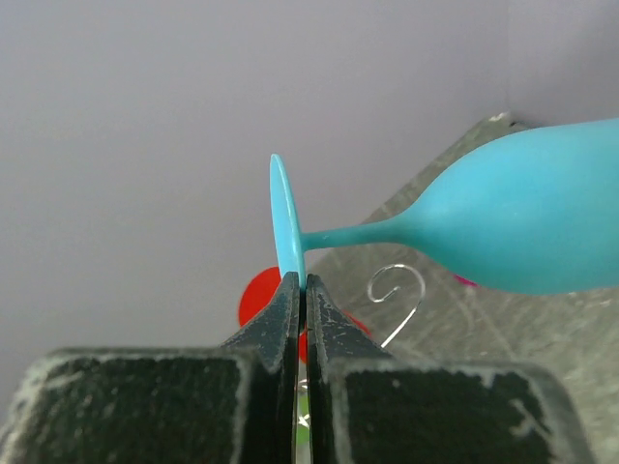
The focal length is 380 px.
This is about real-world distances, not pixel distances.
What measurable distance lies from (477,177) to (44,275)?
0.58 metres

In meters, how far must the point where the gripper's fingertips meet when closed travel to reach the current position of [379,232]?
0.04

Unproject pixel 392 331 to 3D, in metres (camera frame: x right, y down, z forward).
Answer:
(0.144, 0.167, 0.654)

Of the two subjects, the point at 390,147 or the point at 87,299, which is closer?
the point at 87,299

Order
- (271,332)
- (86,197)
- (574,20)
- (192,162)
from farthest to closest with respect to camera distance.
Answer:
(574,20) → (192,162) → (86,197) → (271,332)

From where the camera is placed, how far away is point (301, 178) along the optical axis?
679 millimetres

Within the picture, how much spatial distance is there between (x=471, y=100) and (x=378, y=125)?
25.8 centimetres

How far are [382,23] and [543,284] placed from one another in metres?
0.58

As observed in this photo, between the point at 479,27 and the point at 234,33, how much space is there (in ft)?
1.59

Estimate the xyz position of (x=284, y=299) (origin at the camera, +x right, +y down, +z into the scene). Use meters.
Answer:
(-0.007, 0.019, 0.114)

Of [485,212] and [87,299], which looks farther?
[87,299]

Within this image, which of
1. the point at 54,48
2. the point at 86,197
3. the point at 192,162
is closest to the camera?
the point at 54,48

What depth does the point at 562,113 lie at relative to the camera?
758 mm

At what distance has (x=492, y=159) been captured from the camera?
15.5 cm

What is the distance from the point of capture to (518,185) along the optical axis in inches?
5.72

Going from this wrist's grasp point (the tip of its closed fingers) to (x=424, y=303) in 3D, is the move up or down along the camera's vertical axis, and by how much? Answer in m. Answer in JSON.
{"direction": "down", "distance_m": 0.101}

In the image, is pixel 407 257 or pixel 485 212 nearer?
pixel 485 212

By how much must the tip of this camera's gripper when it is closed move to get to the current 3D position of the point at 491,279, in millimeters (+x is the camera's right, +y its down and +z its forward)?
(77, 1, 11)

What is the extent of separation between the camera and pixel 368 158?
0.74m

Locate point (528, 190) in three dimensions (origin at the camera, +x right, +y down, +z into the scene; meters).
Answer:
(0.084, -0.017, 0.143)

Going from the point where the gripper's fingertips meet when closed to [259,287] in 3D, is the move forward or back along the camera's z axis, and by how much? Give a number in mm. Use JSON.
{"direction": "forward", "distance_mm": 229}

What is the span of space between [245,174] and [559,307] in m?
0.53

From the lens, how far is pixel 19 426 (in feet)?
0.10

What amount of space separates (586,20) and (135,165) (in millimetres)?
743

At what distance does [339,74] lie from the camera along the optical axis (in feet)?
2.02

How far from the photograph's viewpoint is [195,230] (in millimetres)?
617

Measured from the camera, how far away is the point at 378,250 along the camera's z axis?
76.6 centimetres
